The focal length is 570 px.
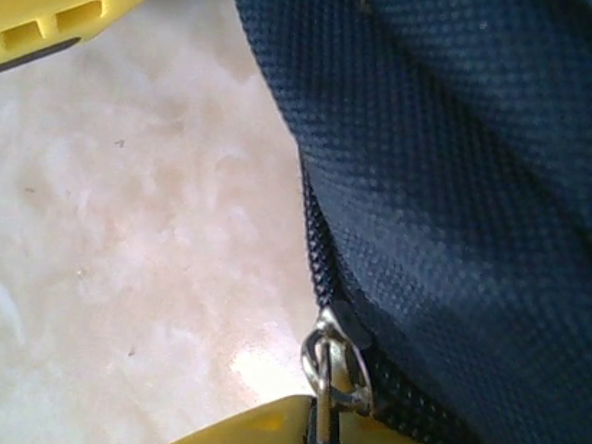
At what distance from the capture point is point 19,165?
0.755 ft

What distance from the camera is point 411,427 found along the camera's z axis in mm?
83

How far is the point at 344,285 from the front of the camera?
0.305 feet

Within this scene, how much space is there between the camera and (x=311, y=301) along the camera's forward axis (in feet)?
0.545

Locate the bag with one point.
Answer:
[535, 121]

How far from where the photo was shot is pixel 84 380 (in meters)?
0.200

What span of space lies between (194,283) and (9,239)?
0.092 metres

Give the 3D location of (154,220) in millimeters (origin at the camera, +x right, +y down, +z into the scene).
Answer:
(-48, -1, 196)

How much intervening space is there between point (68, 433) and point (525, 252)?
187mm

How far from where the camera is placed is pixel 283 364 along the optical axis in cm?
16.7

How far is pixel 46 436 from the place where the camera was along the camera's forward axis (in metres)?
0.204

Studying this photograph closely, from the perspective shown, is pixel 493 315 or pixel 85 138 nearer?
pixel 493 315

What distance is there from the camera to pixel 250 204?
180mm

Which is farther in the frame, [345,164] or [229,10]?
[229,10]

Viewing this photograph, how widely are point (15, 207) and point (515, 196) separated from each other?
8.41 inches

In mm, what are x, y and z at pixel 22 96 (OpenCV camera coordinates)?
(-113, -52, 236)

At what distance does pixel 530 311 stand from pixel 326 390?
0.034 meters

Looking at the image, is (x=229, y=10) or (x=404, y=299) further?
(x=229, y=10)
